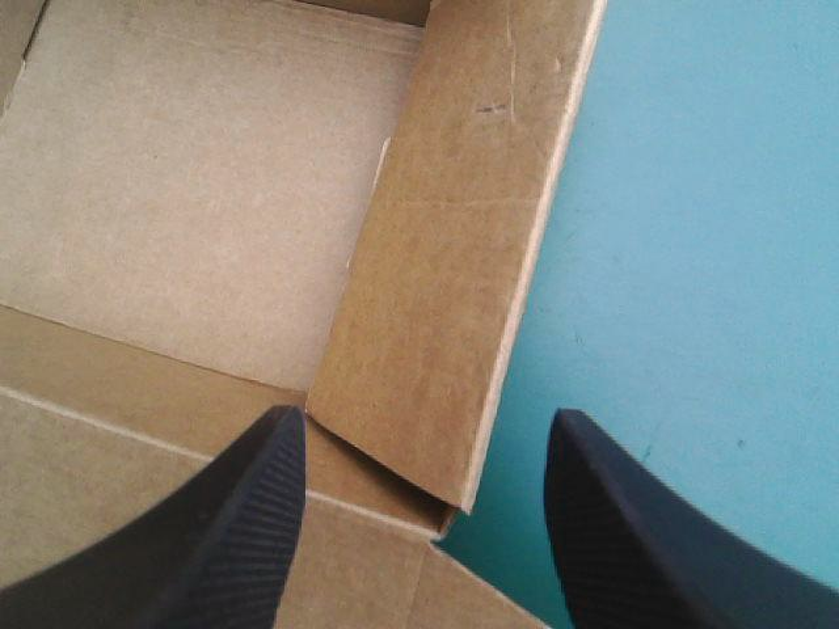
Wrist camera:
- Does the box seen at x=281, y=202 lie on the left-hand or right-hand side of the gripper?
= left
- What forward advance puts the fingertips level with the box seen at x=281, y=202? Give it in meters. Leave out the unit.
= 0.193
